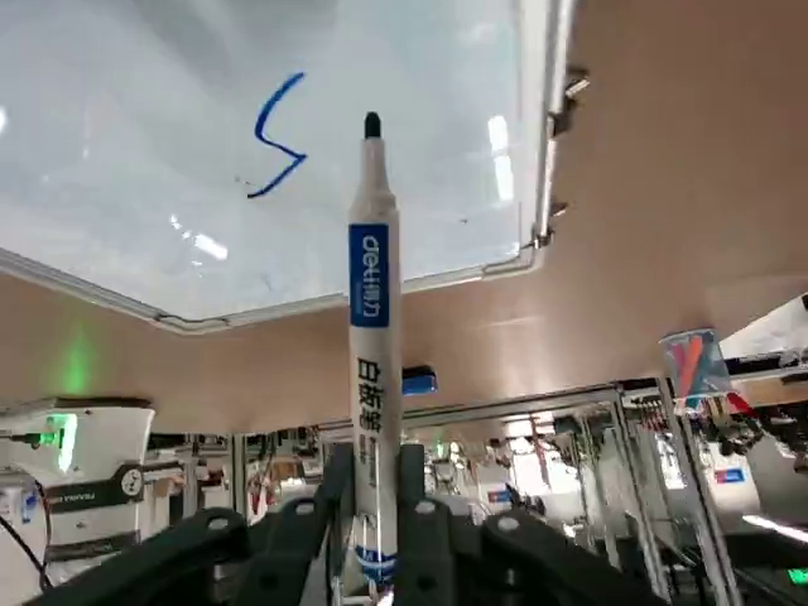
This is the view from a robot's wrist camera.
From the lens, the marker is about 0.13 m away.
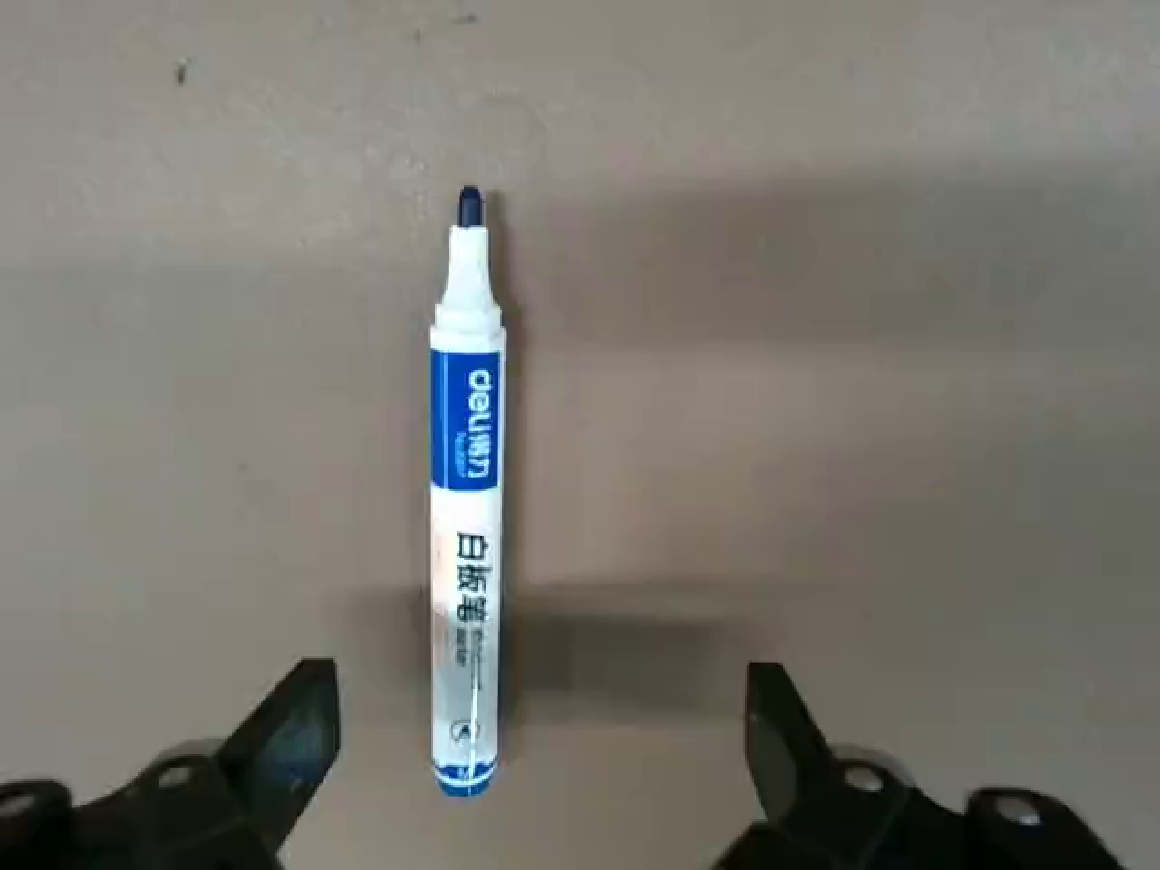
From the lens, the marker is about 0.14 m away.
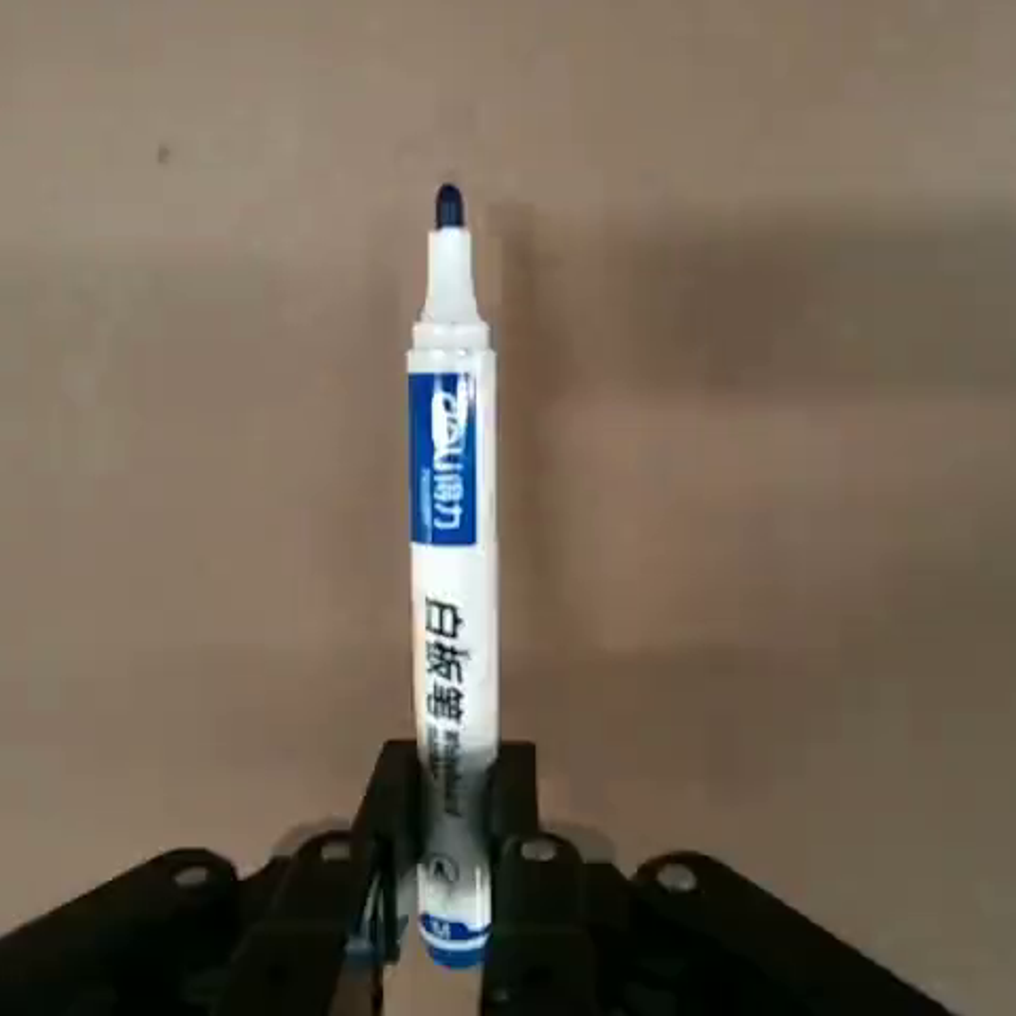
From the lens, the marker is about 0.13 m away.
